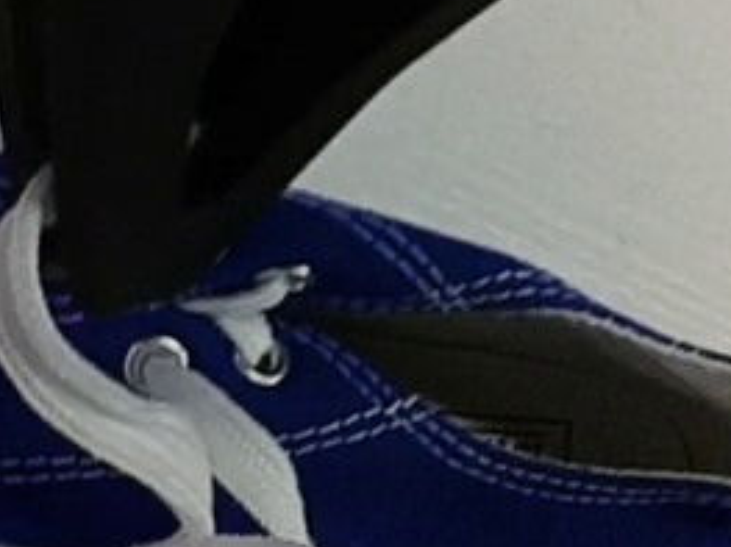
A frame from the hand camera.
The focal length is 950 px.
How far does the camera sit from the surface at (334, 354)?
The surface at (334, 354) sits about 5.9 inches away.
For this image, is the surface at (354, 226) less than 8.9 inches away from the camera? Return a boolean.
True
The surface at (426, 84) and the surface at (557, 370): which is further from the camera?
The surface at (426, 84) is further.
